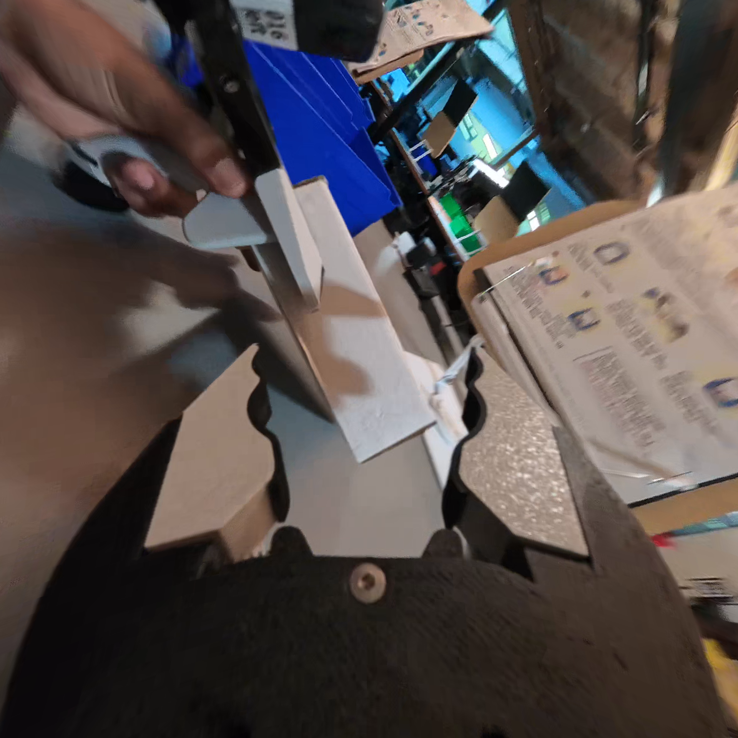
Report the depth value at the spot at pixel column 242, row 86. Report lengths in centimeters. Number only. 13.4
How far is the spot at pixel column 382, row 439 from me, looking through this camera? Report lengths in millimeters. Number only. 171
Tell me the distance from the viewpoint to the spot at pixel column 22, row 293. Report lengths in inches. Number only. 5.9
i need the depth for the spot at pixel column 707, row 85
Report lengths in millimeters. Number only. 2325
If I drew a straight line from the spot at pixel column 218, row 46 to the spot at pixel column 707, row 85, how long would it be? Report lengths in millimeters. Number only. 3941
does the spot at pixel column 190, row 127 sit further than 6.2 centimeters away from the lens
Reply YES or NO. YES
